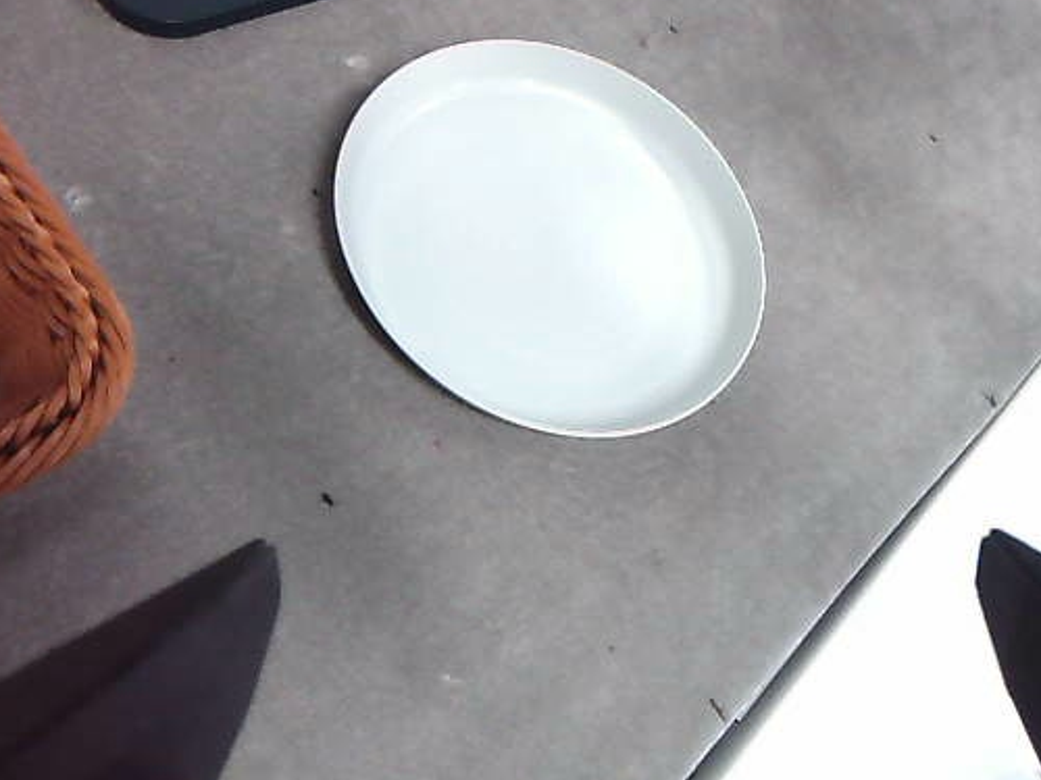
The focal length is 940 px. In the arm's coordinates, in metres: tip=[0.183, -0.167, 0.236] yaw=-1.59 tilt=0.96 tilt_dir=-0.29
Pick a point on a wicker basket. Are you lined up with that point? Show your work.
Wicker basket: at (40, 327)
Spot straight below the gripper: (392, 774)
Offset right in the image ≈ -0.117 m
Offset up in the image ≈ 0.101 m
Image right, in the arm's axes = (cos(yaw), sin(yaw)) = (cos(-1.59), sin(-1.59)) = (-0.019, -1.000)
Image up, in the arm's axes = (-sin(yaw), cos(yaw)) = (1.000, -0.019)
Move = offset right × image right + offset up × image up = -0.117 × (-0.019, -1.000) + 0.101 × (1.000, -0.019) = (0.103, 0.115) m
Target = tip + move = (0.183, -0.167) + (0.103, 0.115) = (0.286, -0.052) m
Distance to move = √(0.103² + 0.115²) = 0.154 m
Lined up (within 0.02 m)? 0.154 ≥ 0.02, so no
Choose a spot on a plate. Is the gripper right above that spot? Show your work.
Plate: at (548, 238)
Spot straight below the gripper: (392, 774)
Offset right in the image ≈ 0.037 m
Offset up in the image ≈ 0.208 m
Image right, in the arm's axes = (cos(yaw), sin(yaw)) = (cos(-1.59), sin(-1.59)) = (-0.019, -1.000)
Image up, in the arm's axes = (-sin(yaw), cos(yaw)) = (1.000, -0.019)
Move = offset right × image right + offset up × image up = 0.037 × (-0.019, -1.000) + 0.208 × (1.000, -0.019) = (0.207, -0.041) m
Target = tip + move = (0.183, -0.167) + (0.207, -0.041) = (0.390, -0.208) m
Distance to move = √(0.207² + (-0.041)²) = 0.211 m
Lined up (within 0.02 m)? 0.211 ≥ 0.02, so no
